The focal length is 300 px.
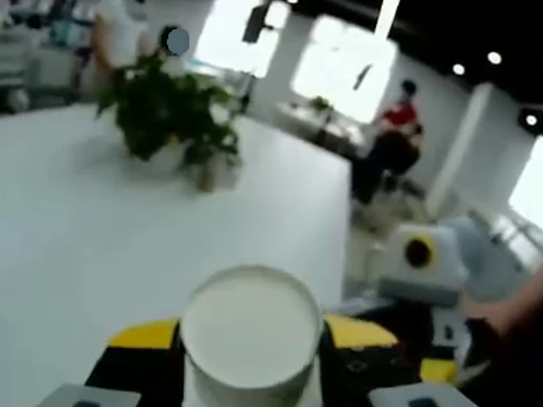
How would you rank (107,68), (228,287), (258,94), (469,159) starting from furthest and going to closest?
(258,94), (469,159), (107,68), (228,287)

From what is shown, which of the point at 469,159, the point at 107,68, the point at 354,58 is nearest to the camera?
the point at 107,68

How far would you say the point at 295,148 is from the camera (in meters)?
1.693

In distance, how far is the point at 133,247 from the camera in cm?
50.5

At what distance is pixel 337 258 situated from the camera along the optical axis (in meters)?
0.757

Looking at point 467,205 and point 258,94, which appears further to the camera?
point 258,94

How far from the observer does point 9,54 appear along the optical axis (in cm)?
157.4

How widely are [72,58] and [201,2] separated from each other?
3.933 metres

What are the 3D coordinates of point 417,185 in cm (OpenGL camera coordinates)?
(273.6, 30.5, -512.6)

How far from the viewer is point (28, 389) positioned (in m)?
0.203

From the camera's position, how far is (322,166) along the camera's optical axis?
1561mm

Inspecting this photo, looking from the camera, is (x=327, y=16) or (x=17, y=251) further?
(x=327, y=16)

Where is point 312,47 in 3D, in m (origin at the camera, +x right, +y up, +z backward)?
(0.790, 2.816, -4.878)

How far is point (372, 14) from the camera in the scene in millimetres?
3894

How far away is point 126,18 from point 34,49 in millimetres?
1547

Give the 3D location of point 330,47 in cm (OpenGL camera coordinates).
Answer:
(112.0, 280.2, -482.5)

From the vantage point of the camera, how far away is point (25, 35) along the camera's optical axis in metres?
1.704

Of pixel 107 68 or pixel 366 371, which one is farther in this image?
pixel 107 68

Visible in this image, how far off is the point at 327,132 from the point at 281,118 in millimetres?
733

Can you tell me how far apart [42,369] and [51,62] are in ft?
9.490

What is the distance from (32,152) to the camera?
0.613 metres

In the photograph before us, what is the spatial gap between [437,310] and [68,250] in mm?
523

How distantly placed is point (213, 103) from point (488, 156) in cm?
525.1
